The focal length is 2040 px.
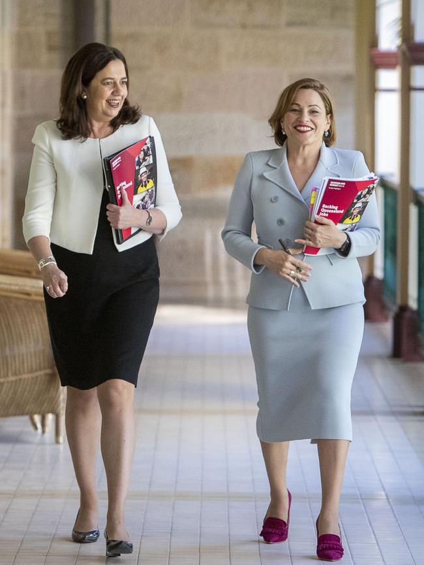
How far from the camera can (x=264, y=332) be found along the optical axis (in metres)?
7.20

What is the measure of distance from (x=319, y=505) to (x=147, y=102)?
40.1ft

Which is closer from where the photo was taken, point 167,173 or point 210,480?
point 167,173

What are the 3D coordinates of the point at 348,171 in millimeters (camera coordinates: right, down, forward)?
(474, -385, 7105)

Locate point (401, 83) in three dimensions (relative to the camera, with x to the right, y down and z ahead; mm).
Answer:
(1374, -1441, 14797)

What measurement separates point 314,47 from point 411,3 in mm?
5735

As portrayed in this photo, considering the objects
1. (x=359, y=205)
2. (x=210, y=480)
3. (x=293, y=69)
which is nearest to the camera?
(x=359, y=205)

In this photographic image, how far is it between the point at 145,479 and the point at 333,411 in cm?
222

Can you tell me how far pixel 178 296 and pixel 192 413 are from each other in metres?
9.00

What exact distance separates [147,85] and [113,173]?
527 inches

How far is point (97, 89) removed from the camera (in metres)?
7.00

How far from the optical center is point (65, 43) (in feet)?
65.1

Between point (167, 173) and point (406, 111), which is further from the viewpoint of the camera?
point (406, 111)

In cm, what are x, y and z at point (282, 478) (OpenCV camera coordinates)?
(26, 71, 738)

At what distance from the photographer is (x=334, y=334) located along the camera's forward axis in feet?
23.2

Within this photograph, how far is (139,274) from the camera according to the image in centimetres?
718

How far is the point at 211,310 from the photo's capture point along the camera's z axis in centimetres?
1906

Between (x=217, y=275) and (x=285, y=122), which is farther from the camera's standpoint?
(x=217, y=275)

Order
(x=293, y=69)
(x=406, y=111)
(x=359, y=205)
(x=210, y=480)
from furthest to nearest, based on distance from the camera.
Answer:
(x=293, y=69) > (x=406, y=111) > (x=210, y=480) > (x=359, y=205)

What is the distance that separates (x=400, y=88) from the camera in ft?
48.8

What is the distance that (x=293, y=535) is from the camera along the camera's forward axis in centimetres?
762

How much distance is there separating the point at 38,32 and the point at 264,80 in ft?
7.49

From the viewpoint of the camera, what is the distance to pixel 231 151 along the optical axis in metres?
20.4
